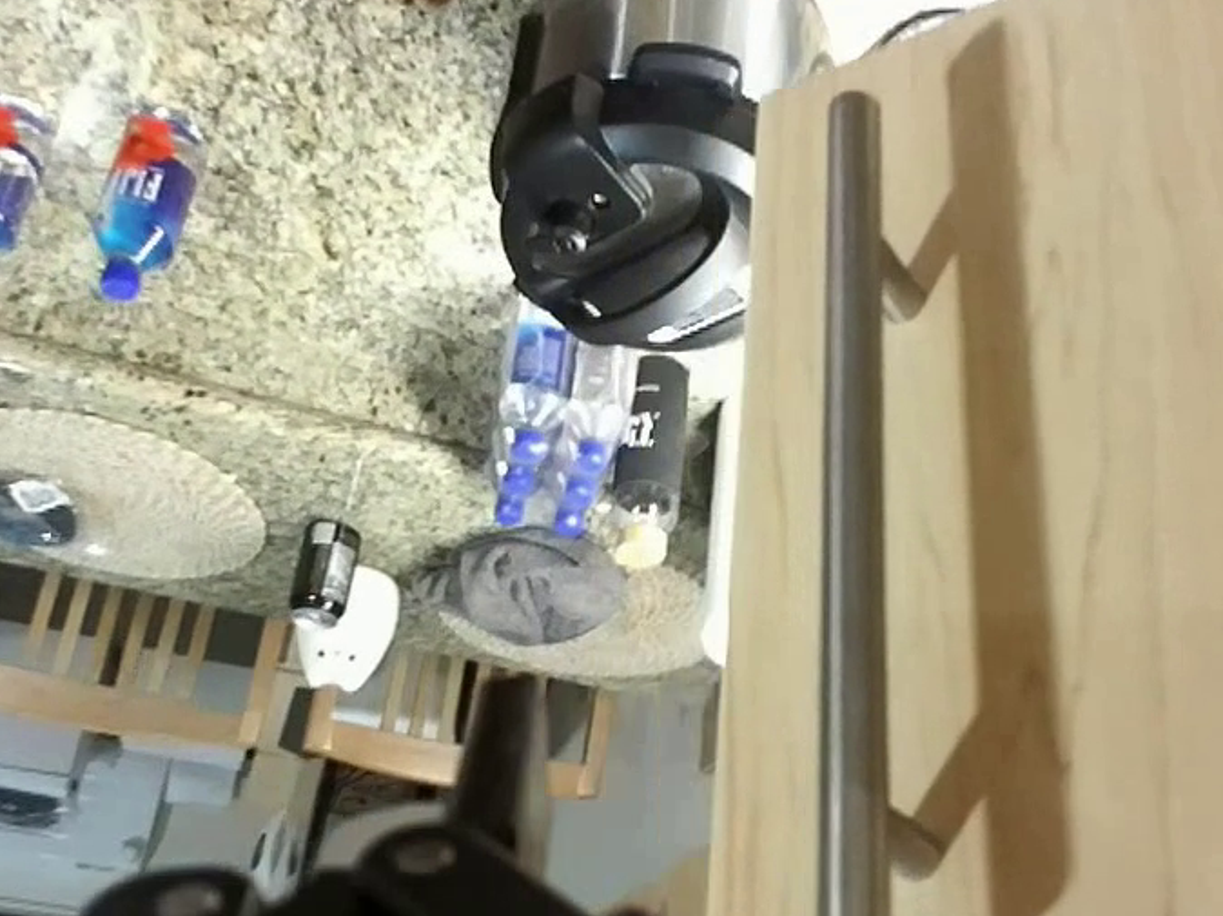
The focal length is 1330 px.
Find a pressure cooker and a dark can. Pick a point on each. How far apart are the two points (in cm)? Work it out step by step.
Pressure cooker: at (672, 28), depth ≈ 88.8 cm
Dark can: at (334, 545), depth ≈ 154.4 cm
Offset across the image ≈ 50.4 cm
Depth offset = 154.4 − 88.8 = 65.6 cm
Total distance = √(offset across the image² + depth offset²) = √(50.4² + 65.6²) = 82.7 cm
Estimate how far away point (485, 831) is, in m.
0.12
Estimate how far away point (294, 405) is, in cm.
142.5
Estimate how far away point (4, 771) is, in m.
4.16
